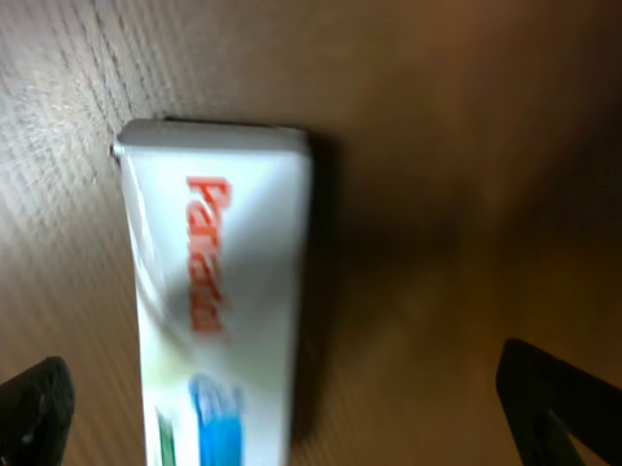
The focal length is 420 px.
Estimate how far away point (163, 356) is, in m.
0.13
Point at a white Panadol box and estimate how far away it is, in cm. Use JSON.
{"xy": [217, 176], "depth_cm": 10.4}
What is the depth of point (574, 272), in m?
0.14
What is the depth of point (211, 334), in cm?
12.1
